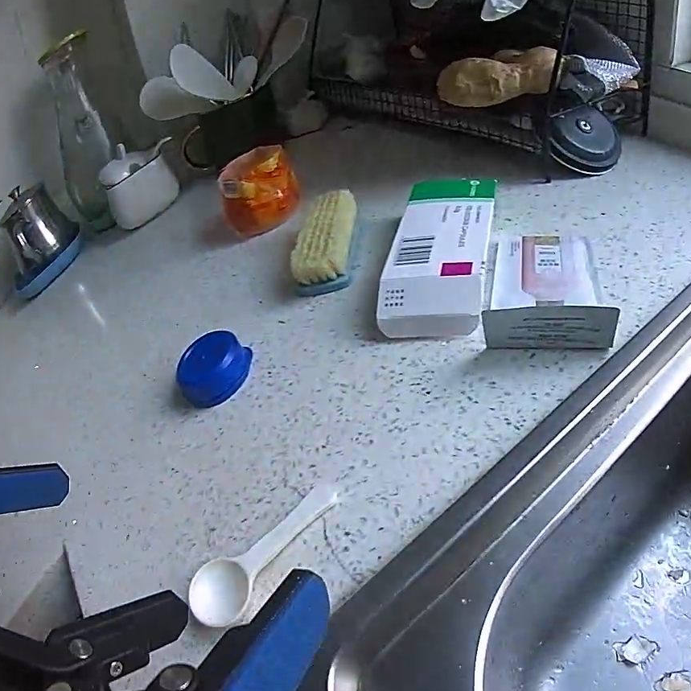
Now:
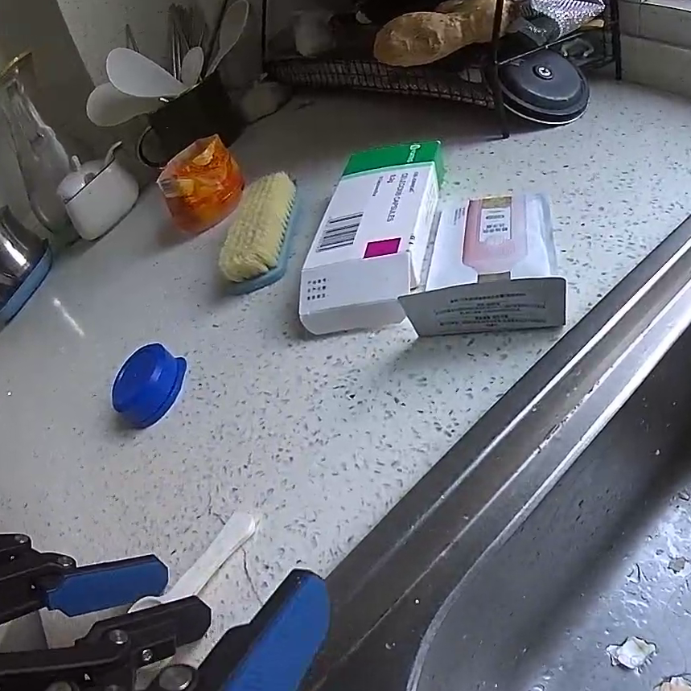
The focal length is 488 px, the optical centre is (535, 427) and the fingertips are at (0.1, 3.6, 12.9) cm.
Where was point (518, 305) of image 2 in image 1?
[577, 327]
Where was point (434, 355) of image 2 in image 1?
[501, 364]
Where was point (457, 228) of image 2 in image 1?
[514, 259]
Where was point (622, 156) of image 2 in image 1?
[651, 208]
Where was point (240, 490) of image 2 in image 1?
[319, 466]
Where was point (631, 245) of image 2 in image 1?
[661, 287]
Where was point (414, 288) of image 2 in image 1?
[484, 306]
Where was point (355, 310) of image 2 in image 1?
[430, 319]
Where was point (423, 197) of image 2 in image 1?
[487, 229]
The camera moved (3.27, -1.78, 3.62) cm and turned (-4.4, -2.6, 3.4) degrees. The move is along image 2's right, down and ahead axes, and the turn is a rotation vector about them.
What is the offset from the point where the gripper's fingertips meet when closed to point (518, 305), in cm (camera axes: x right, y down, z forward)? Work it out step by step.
In image 1: (577, 327)
Lens distortion: small
With the camera's turn undone = (577, 327) rotated by (4.4, 2.6, -3.4) degrees = (593, 284)
Disparity in x = 593 - 518 = 75 px
Pixels from centre = 593 - 535 = 58 px
Depth = (focal length * move right - pixels from centre * move ahead) / disparity = (488 * 3.27 - 58 * 3.62) / 75 = (1595.76 - 209.96) / 75 = 1385.8 / 75 = 18.5 cm
Right of the camera = (x - centre x) * depth / focal length = (518 - 535) * 18.5 / 488 = -0.6 cm
Down from the camera = (y - centre y) * depth / focal length = (305 - 427) * 18.5 / 488 = -4.6 cm
Offset = (right, down, depth) - fingertips = (-0.6, -4.6, 18.5) - (0.1, 3.6, 12.9) = (-0.7, -8.2, 5.6) cm
Between the fingers? no
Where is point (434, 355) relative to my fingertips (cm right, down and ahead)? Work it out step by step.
In image 1: (501, 364)
Lens distortion: small
With the camera's turn undone = (501, 364) rotated by (4.4, 2.6, -3.4) degrees = (518, 327)
Disparity in x = 518 - 434 = 84 px
Pixels from centre = 518 - 535 = -17 px
Depth = (focal length * move right - pixels from centre * move ahead) / disparity = (488 * 3.27 - (-17) * 3.62) / 84 = (1595.76 - (-61.54)) / 84 = 1657.3 / 84 = 19.7 cm
Right of the camera = (x - centre x) * depth / focal length = (434 - 535) * 19.7 / 488 = -4.1 cm
Down from the camera = (y - centre y) * depth / focal length = (355 - 427) * 19.7 / 488 = -2.9 cm
Offset = (right, down, depth) - fingertips = (-4.1, -2.9, 19.7) - (0.1, 3.6, 12.9) = (-4.2, -6.5, 6.8) cm
Between the fingers? no
